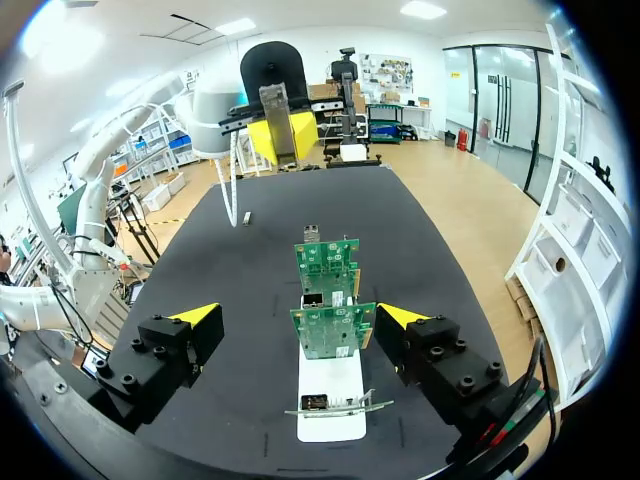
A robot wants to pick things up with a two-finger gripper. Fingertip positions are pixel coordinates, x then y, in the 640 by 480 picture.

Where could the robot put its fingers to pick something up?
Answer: [[284, 328], [380, 312]]

